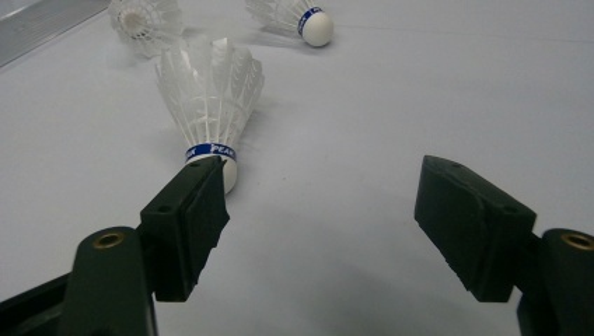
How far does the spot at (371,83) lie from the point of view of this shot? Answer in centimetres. ~21.0 centimetres
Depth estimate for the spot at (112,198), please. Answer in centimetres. ~17.2 centimetres
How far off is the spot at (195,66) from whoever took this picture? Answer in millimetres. ~158 millimetres
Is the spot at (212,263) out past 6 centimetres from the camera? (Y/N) Y
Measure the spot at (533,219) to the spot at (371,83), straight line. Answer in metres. ~0.161 metres
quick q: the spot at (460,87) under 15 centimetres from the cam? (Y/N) N
